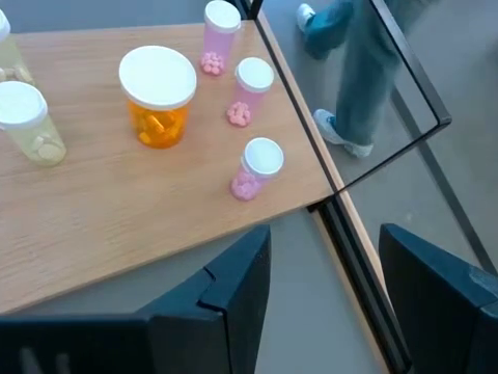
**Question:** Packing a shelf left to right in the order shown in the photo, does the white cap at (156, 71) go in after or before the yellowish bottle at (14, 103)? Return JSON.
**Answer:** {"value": "after"}

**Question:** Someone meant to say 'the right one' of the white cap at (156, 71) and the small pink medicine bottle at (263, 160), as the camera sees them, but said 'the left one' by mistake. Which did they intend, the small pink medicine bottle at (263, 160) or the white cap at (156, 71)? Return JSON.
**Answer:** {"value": "the small pink medicine bottle"}

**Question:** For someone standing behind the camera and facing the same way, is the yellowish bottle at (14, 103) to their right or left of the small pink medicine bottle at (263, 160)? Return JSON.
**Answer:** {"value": "left"}

